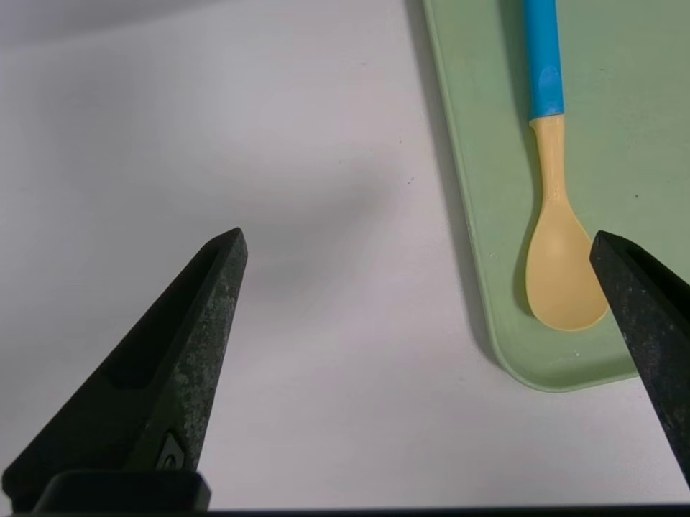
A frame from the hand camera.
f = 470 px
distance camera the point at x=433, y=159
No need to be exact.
about 23 cm
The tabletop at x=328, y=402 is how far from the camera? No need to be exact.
about 24 cm
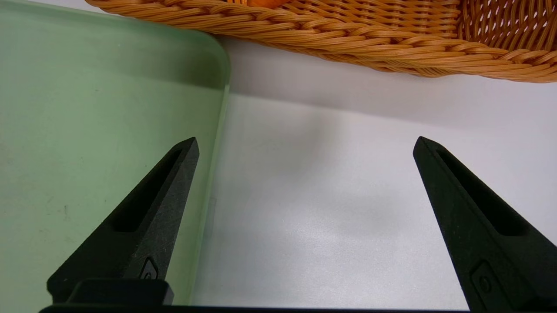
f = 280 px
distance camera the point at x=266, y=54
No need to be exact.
about 24 cm
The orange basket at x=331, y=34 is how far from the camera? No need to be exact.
about 15 cm
